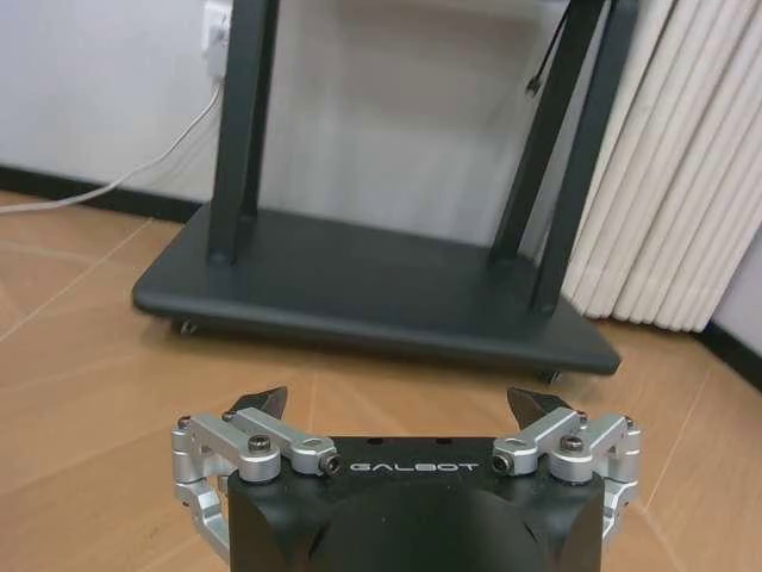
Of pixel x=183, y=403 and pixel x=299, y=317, pixel x=183, y=403 is lower.
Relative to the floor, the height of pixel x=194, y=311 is 75 millimeters.
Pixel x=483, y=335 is 85 millimeters above the floor.
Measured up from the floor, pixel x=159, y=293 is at 83 millimeters.
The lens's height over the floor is 381 millimeters.
